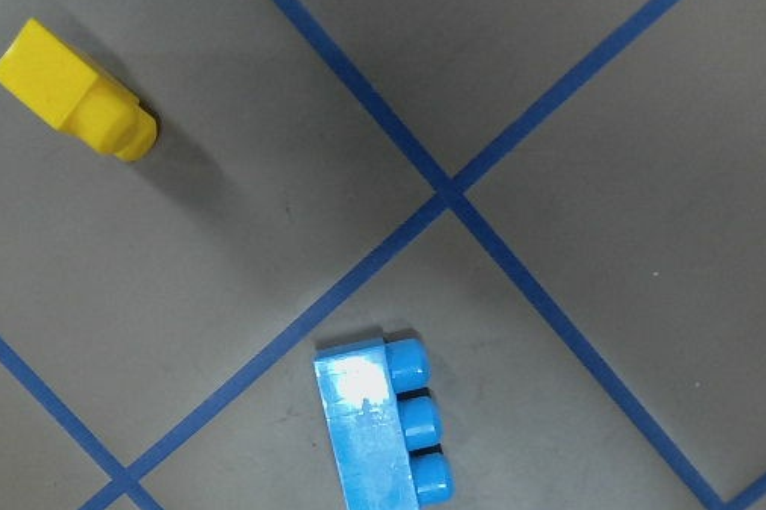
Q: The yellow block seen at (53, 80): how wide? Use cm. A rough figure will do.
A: ~3 cm
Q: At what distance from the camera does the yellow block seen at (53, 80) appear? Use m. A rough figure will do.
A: ~0.30 m
